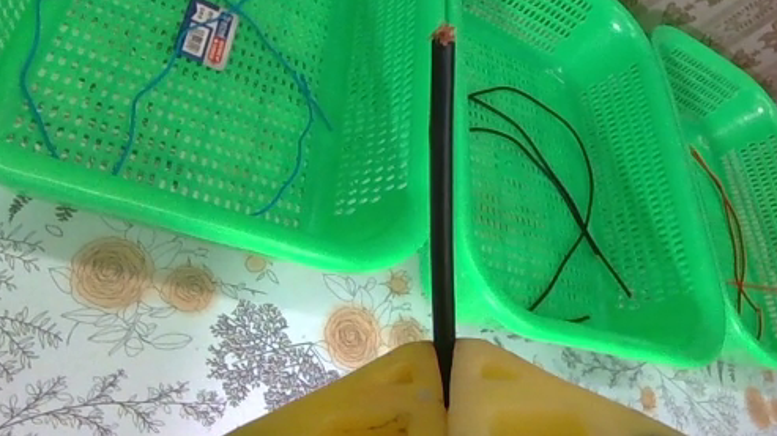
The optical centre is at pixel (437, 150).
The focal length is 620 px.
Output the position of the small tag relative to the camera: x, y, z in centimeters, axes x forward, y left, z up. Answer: (42.8, 16.0, 8.6)
